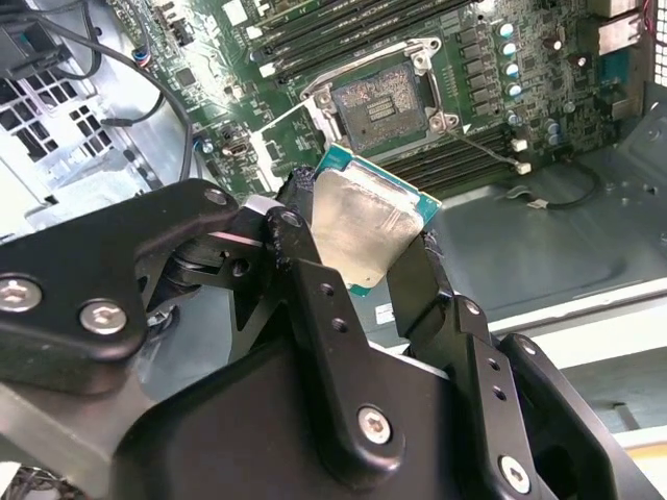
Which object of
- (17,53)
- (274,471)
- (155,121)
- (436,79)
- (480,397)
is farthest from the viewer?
(155,121)

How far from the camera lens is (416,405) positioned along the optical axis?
0.08m

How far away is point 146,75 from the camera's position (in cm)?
28.3

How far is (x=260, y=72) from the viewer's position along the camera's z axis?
0.950 feet

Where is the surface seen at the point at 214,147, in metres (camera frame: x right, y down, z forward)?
(-0.091, -0.079, 0.322)

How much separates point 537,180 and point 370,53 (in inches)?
6.30

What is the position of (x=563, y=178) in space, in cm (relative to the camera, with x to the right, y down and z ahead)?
(17.3, -5.2, 30.7)

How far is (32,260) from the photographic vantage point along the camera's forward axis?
0.06 m

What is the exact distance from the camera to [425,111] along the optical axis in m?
0.30

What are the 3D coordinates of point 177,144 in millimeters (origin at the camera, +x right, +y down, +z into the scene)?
(-125, -85, 336)

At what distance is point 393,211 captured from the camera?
143mm

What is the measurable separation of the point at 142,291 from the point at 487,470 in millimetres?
73

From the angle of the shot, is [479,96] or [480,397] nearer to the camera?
[480,397]

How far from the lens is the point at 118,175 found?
0.25m

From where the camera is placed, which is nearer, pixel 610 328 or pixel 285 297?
pixel 285 297

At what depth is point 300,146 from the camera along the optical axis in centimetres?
32.0

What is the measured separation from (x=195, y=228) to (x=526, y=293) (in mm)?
210

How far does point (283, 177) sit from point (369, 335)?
0.15m

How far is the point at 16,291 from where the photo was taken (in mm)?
58

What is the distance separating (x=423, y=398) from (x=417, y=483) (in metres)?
0.02

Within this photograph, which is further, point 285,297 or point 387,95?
point 387,95

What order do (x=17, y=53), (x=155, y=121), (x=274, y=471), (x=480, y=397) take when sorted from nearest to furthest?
(x=274, y=471)
(x=480, y=397)
(x=17, y=53)
(x=155, y=121)
